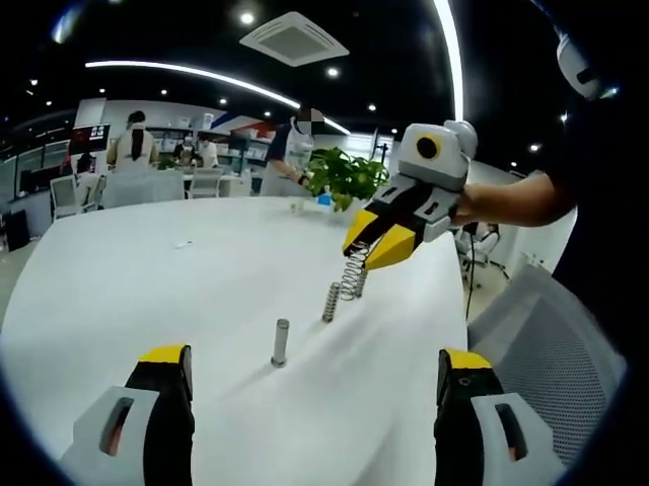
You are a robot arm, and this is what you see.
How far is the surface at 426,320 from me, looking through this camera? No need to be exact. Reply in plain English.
In this image, the depth of the surface at 426,320 is roughly 32 centimeters.

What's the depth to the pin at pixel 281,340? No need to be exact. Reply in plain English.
Along the camera's viewing axis, the pin at pixel 281,340 is 19 centimeters out.

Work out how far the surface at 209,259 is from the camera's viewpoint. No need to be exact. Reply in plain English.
The surface at 209,259 sits 39 centimeters from the camera.

